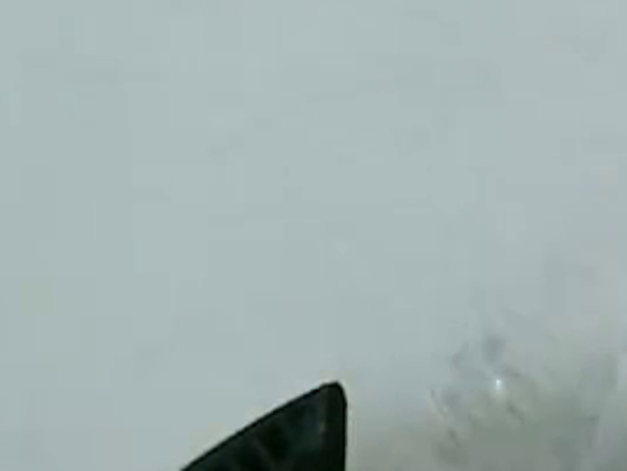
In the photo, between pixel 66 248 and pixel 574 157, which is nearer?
pixel 574 157

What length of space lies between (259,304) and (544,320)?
0.04 metres

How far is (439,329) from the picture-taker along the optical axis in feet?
0.48

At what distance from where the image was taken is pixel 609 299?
0.14 meters

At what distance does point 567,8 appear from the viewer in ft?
0.44

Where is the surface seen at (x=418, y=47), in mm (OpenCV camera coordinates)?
(14, -25, 144)

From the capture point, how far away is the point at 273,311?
0.524 ft

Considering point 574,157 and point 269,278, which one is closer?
point 574,157

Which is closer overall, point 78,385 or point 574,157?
point 574,157

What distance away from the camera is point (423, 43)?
14.4cm

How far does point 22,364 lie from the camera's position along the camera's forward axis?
18.5 cm

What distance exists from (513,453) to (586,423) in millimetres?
12

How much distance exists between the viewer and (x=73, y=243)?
0.577ft

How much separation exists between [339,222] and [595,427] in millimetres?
46

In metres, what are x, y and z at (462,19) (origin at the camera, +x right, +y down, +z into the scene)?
(0.020, -0.029, 0.141)

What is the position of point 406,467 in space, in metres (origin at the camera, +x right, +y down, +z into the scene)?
(0.014, 0.034, 0.154)

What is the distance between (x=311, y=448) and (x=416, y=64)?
2.18 inches

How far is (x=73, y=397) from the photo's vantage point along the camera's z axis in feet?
0.59

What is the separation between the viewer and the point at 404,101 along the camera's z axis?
0.14m
